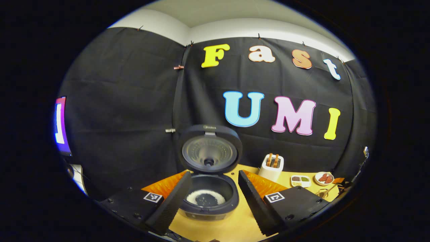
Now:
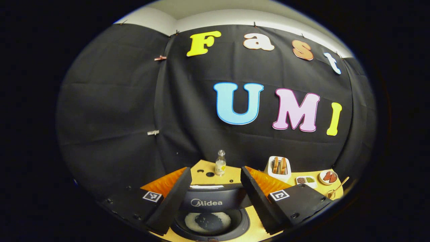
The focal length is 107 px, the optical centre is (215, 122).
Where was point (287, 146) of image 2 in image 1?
[284, 147]
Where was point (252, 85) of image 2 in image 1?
[254, 93]
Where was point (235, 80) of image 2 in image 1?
[241, 89]
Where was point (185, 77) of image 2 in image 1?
[200, 85]
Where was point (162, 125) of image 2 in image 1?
[178, 124]
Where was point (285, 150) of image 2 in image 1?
[282, 150]
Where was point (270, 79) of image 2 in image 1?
[270, 88]
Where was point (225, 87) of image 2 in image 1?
[232, 95]
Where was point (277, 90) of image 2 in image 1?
[276, 98]
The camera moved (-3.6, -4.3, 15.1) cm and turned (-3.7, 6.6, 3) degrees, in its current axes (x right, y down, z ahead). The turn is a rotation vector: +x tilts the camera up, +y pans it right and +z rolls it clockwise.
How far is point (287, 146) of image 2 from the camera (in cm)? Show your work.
In image 1: (284, 147)
Lens distortion: too large to triangulate
Depth: about 59.7 cm
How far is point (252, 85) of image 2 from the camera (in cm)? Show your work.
In image 1: (254, 93)
Lens distortion: too large to triangulate
Depth: about 63.0 cm
